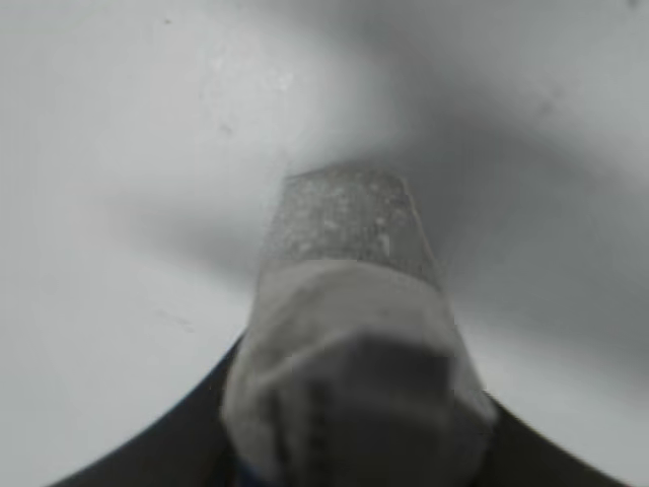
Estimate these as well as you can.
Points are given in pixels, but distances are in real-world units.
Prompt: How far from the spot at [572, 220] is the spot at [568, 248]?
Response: Estimated: 9 mm.

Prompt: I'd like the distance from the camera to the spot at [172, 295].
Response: Somewhere near 170 mm.

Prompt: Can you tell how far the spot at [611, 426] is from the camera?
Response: Looks like 181 mm.

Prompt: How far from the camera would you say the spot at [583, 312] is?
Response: The depth is 166 mm.

